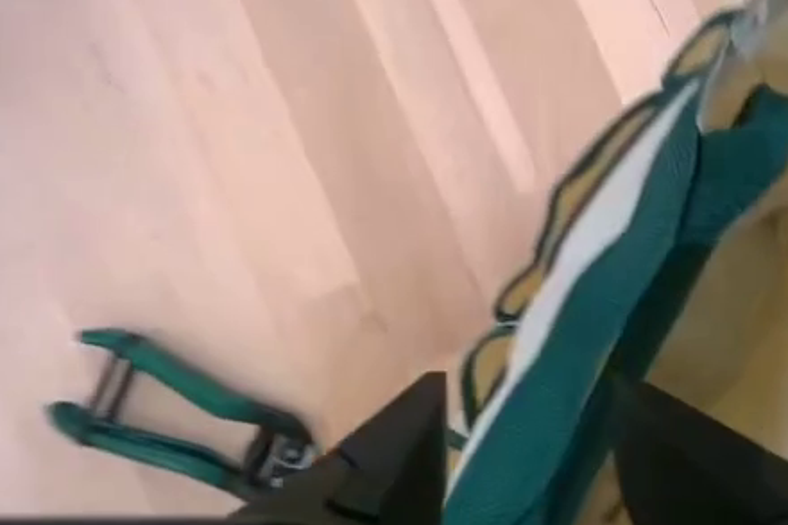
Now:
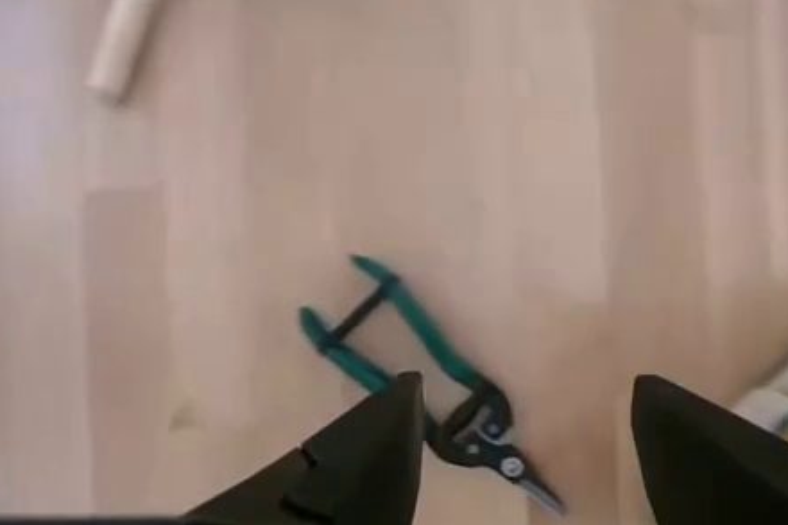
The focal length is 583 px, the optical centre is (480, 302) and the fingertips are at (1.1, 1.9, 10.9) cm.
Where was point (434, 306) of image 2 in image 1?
[189, 352]
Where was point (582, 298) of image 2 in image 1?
[332, 286]
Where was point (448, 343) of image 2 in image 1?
[220, 385]
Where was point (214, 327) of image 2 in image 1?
out of view
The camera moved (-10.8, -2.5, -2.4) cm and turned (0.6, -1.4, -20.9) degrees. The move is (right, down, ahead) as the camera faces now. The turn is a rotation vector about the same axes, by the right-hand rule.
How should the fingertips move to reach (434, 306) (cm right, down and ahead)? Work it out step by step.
Same point in image 1: (189, 352)
Lens distortion: small
Without the rotation = (189, 352) rotated by (-0.6, 1.4, 20.9) degrees = (207, 254)
Shift in x = 207 − 434 = -227 px
Pixels from centre = 207 − 480 = -273 px
Depth = (focal length × move right − pixels from centre × move ahead) / shift = (583 × (-10.8) − (-273) × (-2.4)) / (-227) = (-6296.4 − 655.2) / (-227) = -6951.6 / (-227) = 30.6 cm
Right of the camera = (x − centre x) × depth / focal length = (434 − 480) × 30.6 / 583 = -2.4 cm
Down from the camera = (y − centre y) × depth / focal length = (306 − 302) × 30.6 / 583 = 0.2 cm
From the fingertips = (right, down, depth) − fingertips = (-2.4, 0.2, 30.6) − (1.1, 1.9, 10.9) = (-3.5, -1.7, 19.7) cm
Would the fingertips close on that exact spot? no
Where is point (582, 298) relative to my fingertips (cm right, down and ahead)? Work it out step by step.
Same point in image 1: (332, 286)
Lens distortion: small
Without the rotation = (332, 286) rotated by (-0.6, 1.4, 20.9) degrees = (361, 243)
Shift in x = 361 − 582 = -221 px
Pixels from centre = 361 − 480 = -119 px
Depth = (focal length × move right − pixels from centre × move ahead) / shift = (583 × (-10.8) − (-119) × (-2.4)) / (-221) = (-6296.4 − 285.6) / (-221) = -6582 / (-221) = 29.8 cm
Right of the camera = (x − centre x) × depth / focal length = (582 − 480) × 29.8 / 583 = 5.2 cm
Down from the camera = (y − centre y) × depth / focal length = (298 − 302) × 29.8 / 583 = -0.2 cm
From the fingertips = (right, down, depth) − fingertips = (5.2, -0.2, 29.8) − (1.1, 1.9, 10.9) = (4.1, -2.1, 18.9) cm
Would the fingertips close on that exact spot? no
